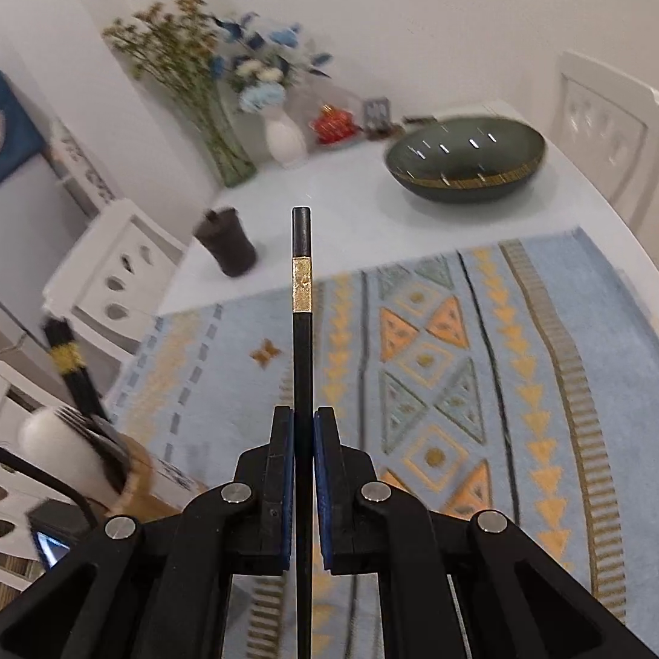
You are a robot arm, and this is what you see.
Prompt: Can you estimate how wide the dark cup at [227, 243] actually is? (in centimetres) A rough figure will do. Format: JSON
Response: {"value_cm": 6}

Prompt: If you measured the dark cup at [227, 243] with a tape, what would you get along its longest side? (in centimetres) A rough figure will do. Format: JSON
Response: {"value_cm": 12}

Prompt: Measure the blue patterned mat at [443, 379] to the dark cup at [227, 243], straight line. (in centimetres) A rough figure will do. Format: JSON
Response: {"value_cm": 38}

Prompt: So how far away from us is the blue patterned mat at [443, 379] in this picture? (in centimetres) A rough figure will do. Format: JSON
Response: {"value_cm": 33}

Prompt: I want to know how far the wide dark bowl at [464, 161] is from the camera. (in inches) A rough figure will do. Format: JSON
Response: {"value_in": 21}

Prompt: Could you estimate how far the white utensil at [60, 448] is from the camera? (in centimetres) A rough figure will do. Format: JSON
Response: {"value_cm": 25}

